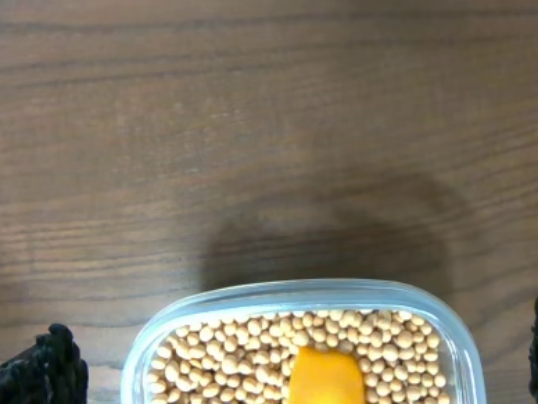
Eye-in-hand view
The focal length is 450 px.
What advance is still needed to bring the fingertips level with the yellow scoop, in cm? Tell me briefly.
About 6.5 centimeters.

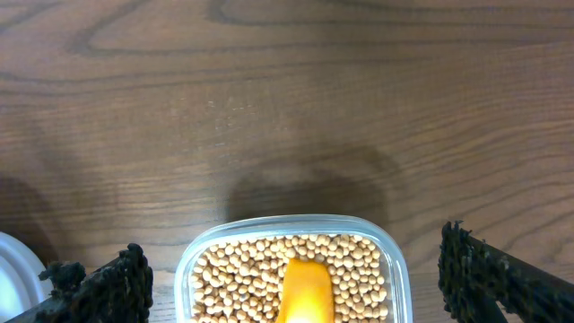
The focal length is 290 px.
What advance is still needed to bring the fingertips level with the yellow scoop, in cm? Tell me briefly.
About 6.6 centimeters.

